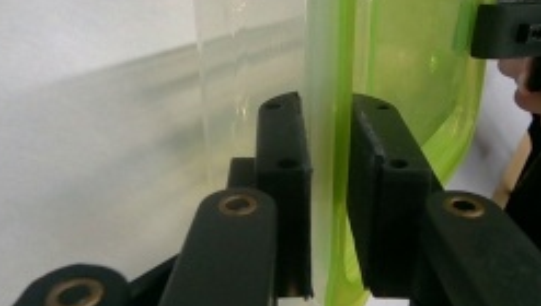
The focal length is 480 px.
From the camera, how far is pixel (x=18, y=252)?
Approximately 0.114 metres.
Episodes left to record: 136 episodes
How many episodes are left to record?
There are 136 episodes left to record.
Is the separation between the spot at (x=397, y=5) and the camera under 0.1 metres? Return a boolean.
False
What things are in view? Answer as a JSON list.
["black gripper fingers", "translucent yellow-green plastic object", "white surface", "part of a hand", "black device at the right edge"]
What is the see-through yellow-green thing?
It is a translucent plastic object with a rounded corner, possibly a bin or container.
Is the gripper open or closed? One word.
Closed
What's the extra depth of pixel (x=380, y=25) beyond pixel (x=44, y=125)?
Approximately 0.051 metres.
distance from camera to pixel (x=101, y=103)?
Approximately 0.142 metres.
